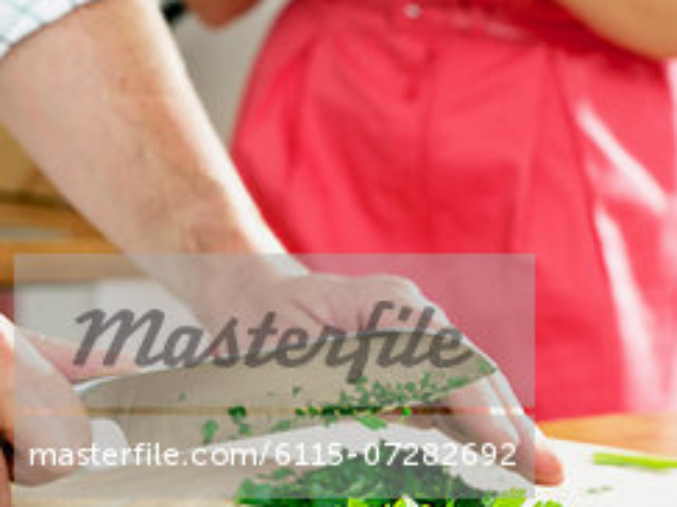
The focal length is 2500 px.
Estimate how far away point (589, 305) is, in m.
1.659
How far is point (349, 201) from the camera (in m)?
1.707
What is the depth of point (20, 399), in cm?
106.5
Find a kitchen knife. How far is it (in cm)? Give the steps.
Location: (285, 388)
Endpoints: (90, 416), (486, 357)
Size in the image = √((486 − 90)² + (416 − 357)²) = 400 px
Real size ≈ 19.0 cm
Distance from the camera = focal length × real size ÷ size in the image = 2500 × 19.0 ÷ 400 = 118.8 cm
